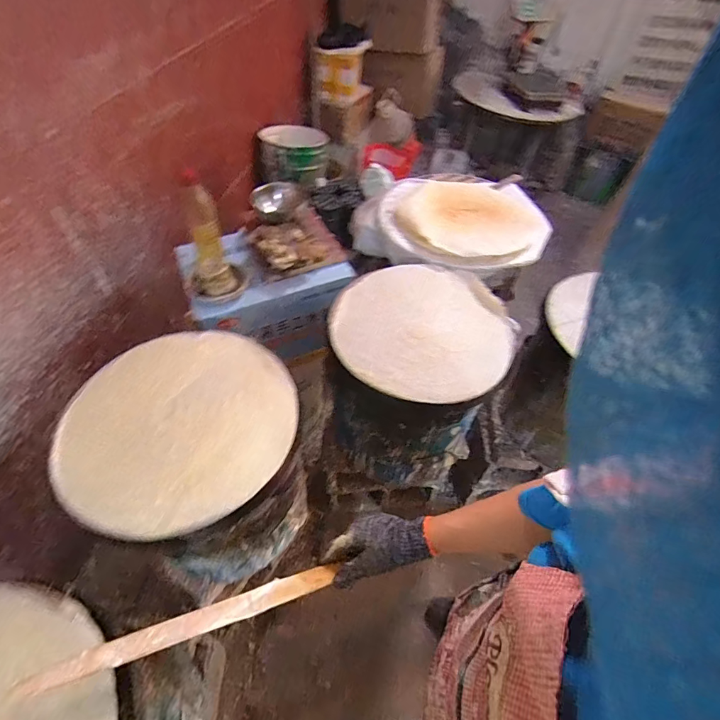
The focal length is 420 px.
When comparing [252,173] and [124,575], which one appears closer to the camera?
[124,575]

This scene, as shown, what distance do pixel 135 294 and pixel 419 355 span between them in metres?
0.968

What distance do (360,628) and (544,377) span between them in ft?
2.958

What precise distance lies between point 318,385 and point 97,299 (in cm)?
70.7

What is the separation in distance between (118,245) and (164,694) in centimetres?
109.0

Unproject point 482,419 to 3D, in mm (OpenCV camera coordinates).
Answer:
(376, 183, 1265)

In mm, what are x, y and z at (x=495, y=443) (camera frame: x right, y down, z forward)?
(392, 242, 1193)

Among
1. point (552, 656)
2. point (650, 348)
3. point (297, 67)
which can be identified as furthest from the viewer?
point (297, 67)

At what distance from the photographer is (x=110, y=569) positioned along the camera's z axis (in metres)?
1.081

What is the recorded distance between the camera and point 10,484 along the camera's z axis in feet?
3.261

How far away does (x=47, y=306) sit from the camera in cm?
100.4

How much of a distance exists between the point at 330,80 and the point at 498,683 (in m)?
2.868

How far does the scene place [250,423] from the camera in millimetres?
690

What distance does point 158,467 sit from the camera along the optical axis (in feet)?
2.115

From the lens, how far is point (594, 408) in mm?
992

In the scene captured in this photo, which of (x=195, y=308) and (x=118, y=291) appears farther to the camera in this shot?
(x=118, y=291)

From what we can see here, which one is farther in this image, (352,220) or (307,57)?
(307,57)

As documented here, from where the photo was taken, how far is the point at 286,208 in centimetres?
117.9

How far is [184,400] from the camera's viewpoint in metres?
0.711

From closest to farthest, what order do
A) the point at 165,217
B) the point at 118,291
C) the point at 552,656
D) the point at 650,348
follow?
the point at 552,656
the point at 650,348
the point at 118,291
the point at 165,217

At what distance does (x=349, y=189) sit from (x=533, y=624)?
1.425 m

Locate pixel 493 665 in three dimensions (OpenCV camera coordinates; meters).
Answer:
(0.113, 0.259, 0.346)

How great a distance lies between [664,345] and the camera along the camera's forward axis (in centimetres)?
85.5
